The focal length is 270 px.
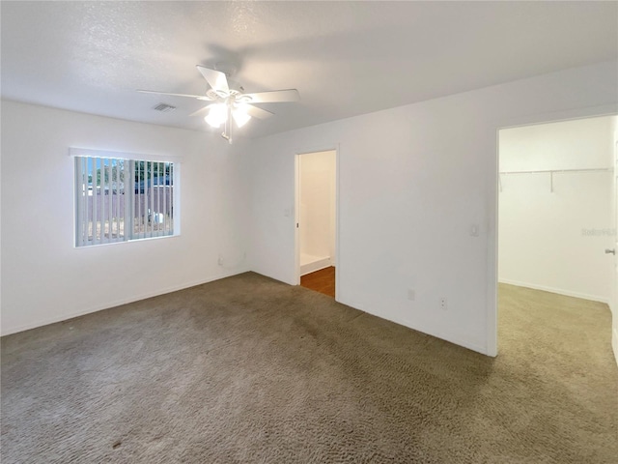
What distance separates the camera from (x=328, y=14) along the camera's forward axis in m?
1.46

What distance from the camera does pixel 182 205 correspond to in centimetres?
421

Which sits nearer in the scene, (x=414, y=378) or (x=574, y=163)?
(x=414, y=378)

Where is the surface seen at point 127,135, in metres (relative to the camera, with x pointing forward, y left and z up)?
(3.60, 2.40, 1.28)

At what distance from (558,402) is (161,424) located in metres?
2.74

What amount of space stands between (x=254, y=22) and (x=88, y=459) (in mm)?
2629

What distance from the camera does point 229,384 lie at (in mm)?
2131

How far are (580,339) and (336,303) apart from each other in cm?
257

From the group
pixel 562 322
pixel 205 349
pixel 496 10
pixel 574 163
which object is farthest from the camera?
pixel 574 163

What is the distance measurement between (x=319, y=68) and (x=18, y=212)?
348cm

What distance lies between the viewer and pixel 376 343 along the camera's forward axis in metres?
2.72

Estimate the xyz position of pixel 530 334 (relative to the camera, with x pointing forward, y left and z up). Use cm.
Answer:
(287, -234, -109)

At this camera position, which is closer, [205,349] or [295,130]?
[205,349]

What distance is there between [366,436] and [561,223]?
4.29 metres

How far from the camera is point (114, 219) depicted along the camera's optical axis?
3.63m

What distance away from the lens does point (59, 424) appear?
69.2 inches

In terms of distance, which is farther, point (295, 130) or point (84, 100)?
point (295, 130)

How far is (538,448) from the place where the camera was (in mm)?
1584

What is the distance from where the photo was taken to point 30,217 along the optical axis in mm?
2994

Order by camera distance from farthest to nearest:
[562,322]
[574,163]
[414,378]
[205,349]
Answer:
[574,163] → [562,322] → [205,349] → [414,378]

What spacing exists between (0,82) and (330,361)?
3.78 metres

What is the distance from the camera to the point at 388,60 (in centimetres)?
197

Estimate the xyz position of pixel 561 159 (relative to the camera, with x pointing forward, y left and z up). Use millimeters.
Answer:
(3955, -3682, 1049)
